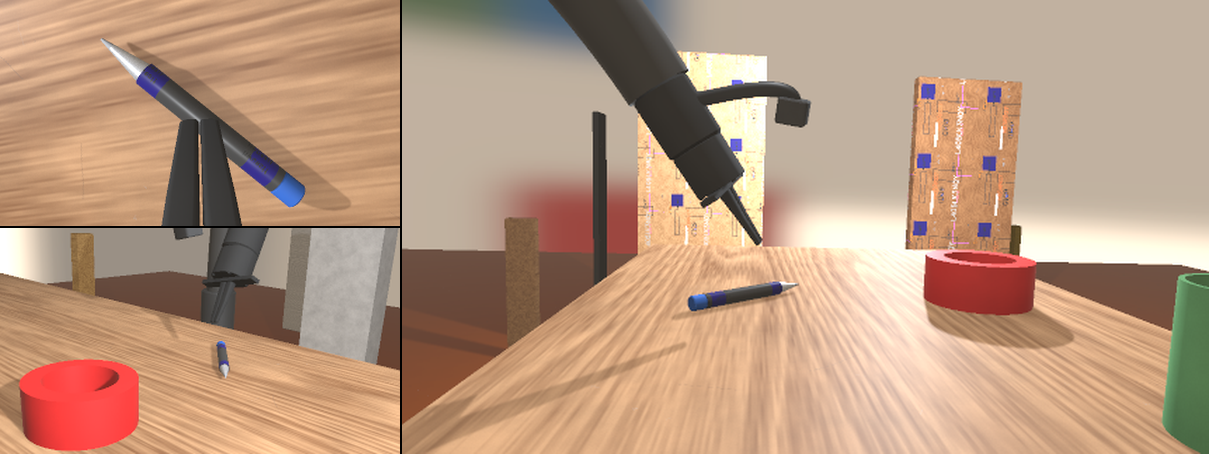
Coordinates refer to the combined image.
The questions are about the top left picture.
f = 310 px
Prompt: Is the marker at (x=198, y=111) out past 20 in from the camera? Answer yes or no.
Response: no

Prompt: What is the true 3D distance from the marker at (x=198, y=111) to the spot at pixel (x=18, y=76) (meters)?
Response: 0.12 m

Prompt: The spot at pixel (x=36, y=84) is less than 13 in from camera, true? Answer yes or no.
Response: yes

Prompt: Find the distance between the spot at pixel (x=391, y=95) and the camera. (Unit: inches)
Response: 6 in

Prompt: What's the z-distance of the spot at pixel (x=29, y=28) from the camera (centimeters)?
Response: 19 cm

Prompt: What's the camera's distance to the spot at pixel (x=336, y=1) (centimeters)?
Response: 16 cm

